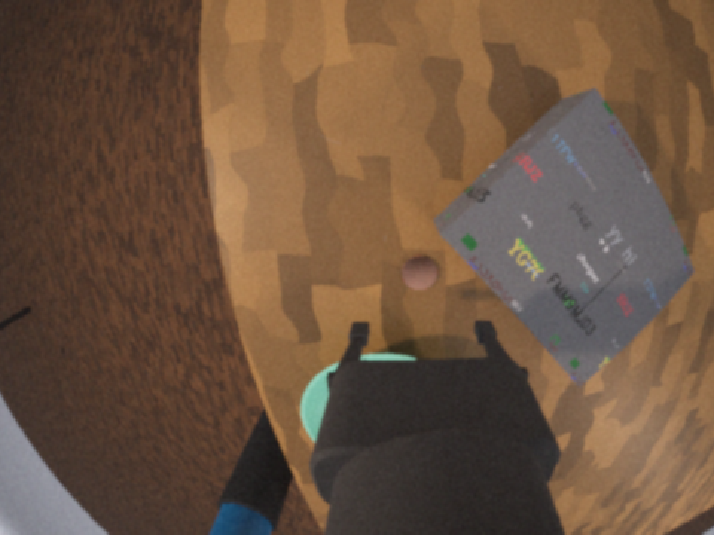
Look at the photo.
<question>Determine the additional camera distance of the coin at (x=420, y=272) over the box at (x=571, y=235).</question>
<answer>Roughly 6.7 centimetres.</answer>
<question>Determine the additional camera distance of pixel (x=208, y=430) over pixel (x=110, y=204).</question>
<answer>Roughly 27.4 centimetres.</answer>
<question>Determine the additional camera distance of pixel (x=81, y=179) over pixel (x=653, y=294).</question>
<answer>Roughly 80.1 centimetres.</answer>
<question>what is distance of pixel (x=363, y=220) to the camera</question>
<answer>That's 22.4 centimetres.</answer>
<question>What's the range from the camera to pixel (x=360, y=158)?</question>
<answer>The depth is 21.1 centimetres.</answer>
<question>What distance is pixel (x=664, y=103) from the camera at?</question>
<answer>The depth is 15.6 centimetres.</answer>
